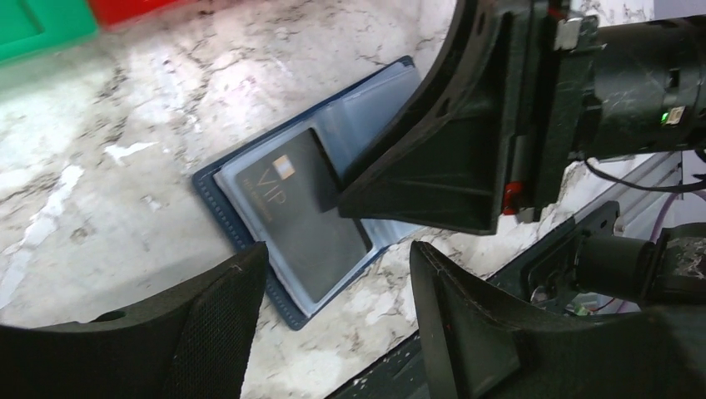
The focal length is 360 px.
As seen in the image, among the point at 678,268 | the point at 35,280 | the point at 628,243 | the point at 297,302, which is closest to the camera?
the point at 35,280

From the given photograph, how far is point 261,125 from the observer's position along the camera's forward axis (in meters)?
0.190

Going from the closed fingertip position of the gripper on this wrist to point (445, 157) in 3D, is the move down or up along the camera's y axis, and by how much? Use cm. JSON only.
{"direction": "up", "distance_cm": 4.0}

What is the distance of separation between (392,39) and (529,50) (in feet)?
0.422

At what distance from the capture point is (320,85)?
20.7cm

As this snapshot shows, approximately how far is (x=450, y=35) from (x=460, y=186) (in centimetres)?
7.2

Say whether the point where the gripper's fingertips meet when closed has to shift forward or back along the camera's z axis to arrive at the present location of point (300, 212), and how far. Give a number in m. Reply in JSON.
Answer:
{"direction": "forward", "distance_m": 0.047}

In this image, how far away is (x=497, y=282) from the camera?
0.320 metres

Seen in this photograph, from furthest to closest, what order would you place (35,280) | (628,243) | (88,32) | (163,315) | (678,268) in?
(628,243) > (678,268) > (35,280) > (88,32) > (163,315)

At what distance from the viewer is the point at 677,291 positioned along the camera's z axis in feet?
0.930

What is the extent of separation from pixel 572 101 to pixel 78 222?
7.89 inches

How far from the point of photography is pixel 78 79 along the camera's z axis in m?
0.146

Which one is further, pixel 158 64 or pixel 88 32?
pixel 158 64

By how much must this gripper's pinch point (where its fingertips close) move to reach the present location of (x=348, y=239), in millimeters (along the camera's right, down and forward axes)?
(2, 3, 68)

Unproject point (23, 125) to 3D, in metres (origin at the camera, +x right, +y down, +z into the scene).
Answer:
(-0.129, -0.030, 0.138)

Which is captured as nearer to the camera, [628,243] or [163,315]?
[163,315]

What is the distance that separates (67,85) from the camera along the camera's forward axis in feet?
0.473

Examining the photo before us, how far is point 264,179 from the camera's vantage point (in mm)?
183

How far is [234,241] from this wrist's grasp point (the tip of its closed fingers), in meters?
0.064

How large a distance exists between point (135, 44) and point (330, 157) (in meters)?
0.105

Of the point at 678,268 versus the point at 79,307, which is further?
the point at 678,268

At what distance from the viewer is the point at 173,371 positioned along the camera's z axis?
69 mm

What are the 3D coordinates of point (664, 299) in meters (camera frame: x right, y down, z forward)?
(0.255, 0.079, 0.295)

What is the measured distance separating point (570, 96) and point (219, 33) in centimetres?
15.7

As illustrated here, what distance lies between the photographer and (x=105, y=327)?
0.060 m

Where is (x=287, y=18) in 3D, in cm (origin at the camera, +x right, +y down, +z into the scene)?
(-3.7, -10.0, 19.3)
